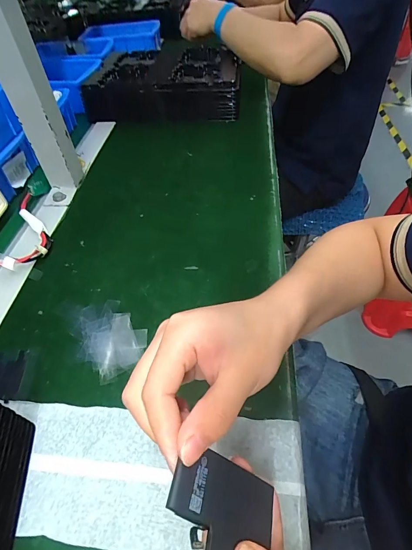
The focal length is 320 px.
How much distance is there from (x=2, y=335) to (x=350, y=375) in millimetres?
474

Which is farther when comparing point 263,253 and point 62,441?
point 263,253

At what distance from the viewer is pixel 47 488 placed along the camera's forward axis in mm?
242

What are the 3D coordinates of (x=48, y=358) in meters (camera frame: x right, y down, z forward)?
(-0.151, 0.081, 0.310)

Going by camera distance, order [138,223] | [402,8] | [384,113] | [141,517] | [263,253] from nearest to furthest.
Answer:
[141,517]
[263,253]
[138,223]
[402,8]
[384,113]

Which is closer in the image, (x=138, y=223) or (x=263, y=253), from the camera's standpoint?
(x=263, y=253)

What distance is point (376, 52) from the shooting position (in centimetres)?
65.4

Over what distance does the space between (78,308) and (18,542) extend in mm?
193

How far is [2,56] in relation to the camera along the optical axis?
347mm

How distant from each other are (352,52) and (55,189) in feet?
1.919

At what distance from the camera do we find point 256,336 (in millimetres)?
183

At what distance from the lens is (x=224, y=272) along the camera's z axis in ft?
1.205

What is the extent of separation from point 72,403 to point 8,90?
359 millimetres

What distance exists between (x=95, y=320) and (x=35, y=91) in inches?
10.95

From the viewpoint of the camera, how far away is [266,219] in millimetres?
419

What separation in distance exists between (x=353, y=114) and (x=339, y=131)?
0.044 m

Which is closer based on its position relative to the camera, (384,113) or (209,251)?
(209,251)

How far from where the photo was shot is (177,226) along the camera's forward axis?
0.414m

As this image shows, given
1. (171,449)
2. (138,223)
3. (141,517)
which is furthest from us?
(138,223)

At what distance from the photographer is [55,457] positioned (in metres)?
0.255

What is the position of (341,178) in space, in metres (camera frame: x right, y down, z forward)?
(0.355, -0.253, 0.845)

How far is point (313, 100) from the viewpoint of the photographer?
70.2 cm

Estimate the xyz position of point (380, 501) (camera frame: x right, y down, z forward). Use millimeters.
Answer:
(181, 234, 333)
